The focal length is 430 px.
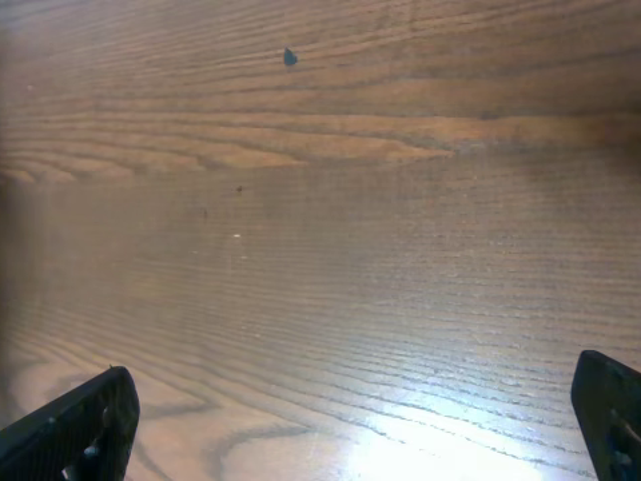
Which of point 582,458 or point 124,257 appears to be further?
point 124,257

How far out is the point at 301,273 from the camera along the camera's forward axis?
302 mm

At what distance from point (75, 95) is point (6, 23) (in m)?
0.19

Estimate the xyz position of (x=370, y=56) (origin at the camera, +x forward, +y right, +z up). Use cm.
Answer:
(29.0, 3.4, 12.4)

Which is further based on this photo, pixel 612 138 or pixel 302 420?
pixel 302 420

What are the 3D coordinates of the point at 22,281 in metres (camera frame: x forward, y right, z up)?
(0.472, -0.314, -0.043)

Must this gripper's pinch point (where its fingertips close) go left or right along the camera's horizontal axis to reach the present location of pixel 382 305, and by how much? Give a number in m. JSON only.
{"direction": "right", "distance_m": 0.034}

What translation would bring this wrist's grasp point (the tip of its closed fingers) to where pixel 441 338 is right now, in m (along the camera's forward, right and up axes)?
(0.156, 0.066, -0.023)

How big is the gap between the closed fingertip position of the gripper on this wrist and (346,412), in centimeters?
19.8

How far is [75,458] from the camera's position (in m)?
0.08

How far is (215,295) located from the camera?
338mm

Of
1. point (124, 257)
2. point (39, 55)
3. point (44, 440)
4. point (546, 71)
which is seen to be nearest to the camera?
point (44, 440)

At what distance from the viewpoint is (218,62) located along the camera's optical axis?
35.8cm

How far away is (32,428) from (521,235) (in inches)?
8.99

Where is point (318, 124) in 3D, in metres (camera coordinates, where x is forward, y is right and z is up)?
(0.305, -0.001, 0.081)

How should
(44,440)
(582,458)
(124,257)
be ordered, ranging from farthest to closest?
1. (124,257)
2. (582,458)
3. (44,440)

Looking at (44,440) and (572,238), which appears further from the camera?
(572,238)

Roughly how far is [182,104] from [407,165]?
213 millimetres

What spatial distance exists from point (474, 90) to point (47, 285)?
43.6 cm

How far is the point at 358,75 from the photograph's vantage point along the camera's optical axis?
29.2 centimetres

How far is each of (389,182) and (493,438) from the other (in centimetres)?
16.1

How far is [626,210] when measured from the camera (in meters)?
0.21

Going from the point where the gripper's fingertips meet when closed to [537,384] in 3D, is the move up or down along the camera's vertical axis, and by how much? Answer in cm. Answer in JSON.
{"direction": "down", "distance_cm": 4.2}

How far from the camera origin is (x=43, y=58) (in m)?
0.49

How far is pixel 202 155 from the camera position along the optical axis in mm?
357

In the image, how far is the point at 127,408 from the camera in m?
0.10

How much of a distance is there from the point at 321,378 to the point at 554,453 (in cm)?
14.2
